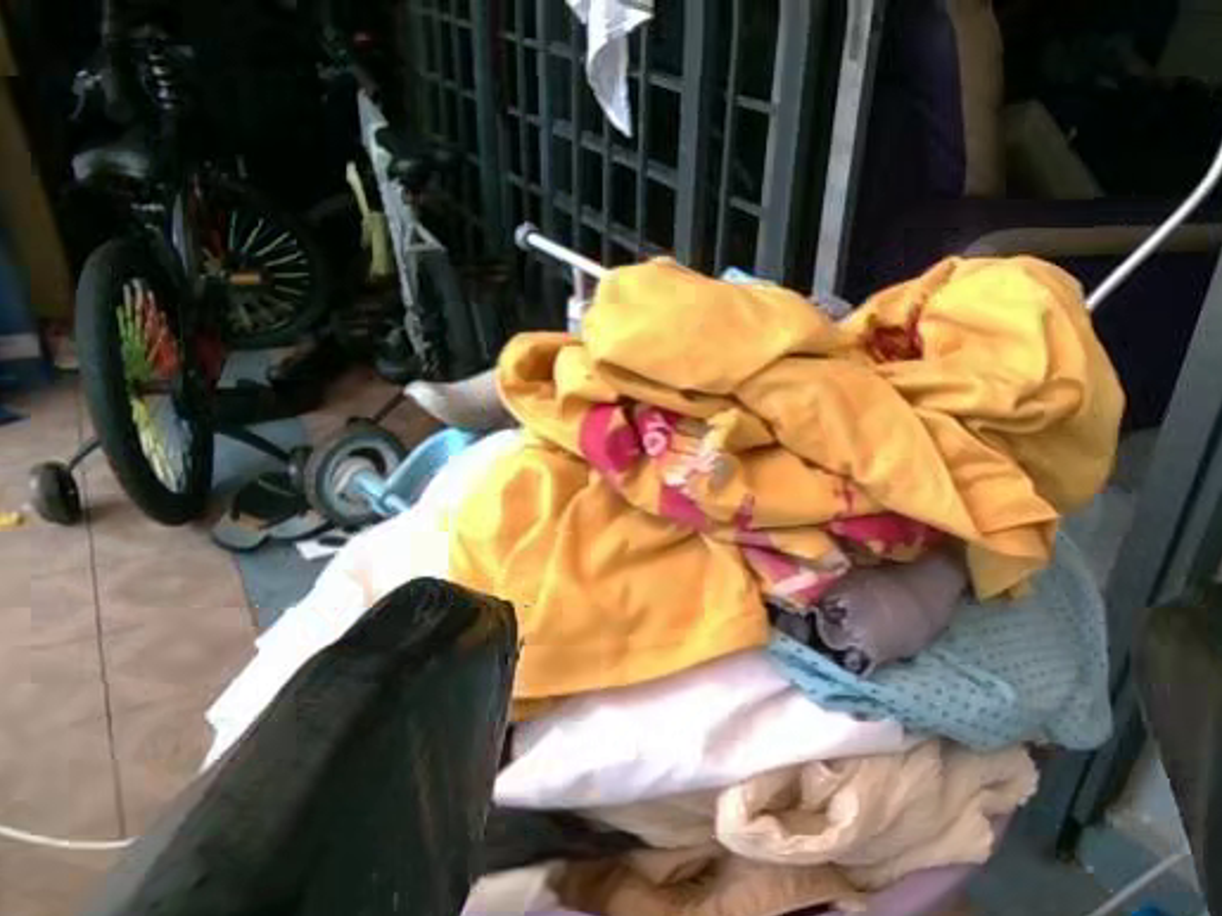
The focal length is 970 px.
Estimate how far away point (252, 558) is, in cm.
153.5
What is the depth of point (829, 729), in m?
0.366
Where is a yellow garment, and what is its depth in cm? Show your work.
Pixel: (955, 409)
Edges: (450, 523), (1105, 356)
Span in pixels = sqrt((1105 - 450)^2 + (523 - 356)^2) = 676 px
Actual span ≈ 27.7 cm
Distance from the camera = focal length * actual span / span in pixels = 970 * 27.7 / 676 = 39.7 cm
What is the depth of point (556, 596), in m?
0.369
